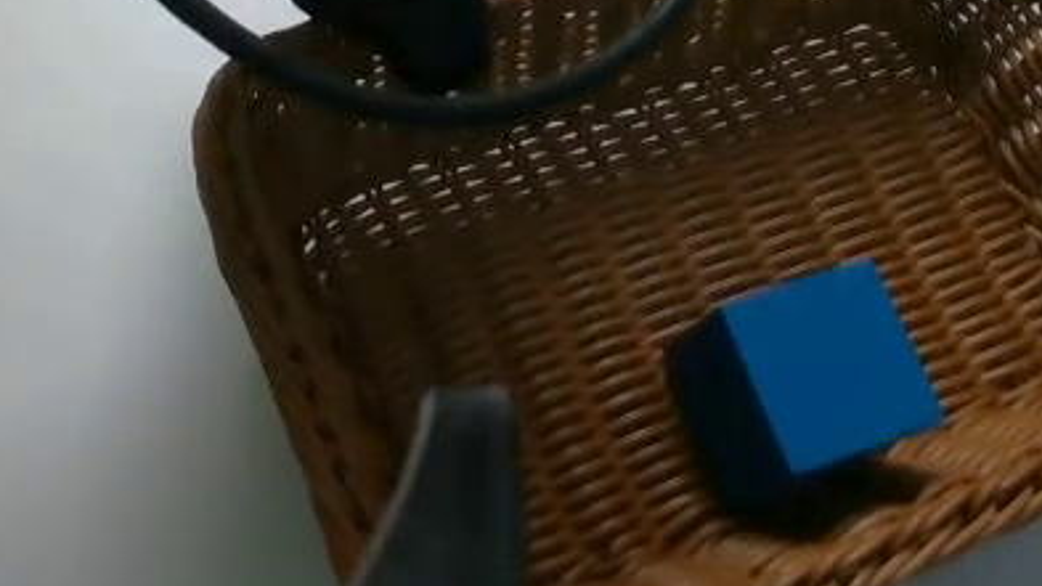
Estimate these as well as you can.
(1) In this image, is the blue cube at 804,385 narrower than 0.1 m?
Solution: yep
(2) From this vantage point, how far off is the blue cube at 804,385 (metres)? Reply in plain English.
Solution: Maybe 0.441 m.
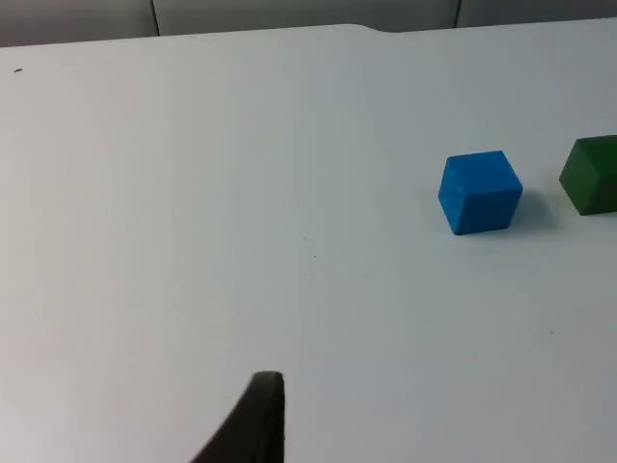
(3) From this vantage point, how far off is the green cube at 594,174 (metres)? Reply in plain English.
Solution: Maybe 0.514 m.
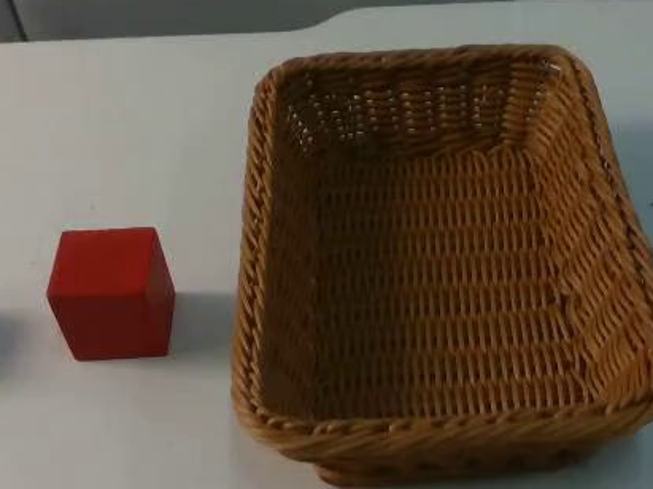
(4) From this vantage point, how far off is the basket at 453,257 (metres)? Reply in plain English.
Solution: Maybe 0.557 m.
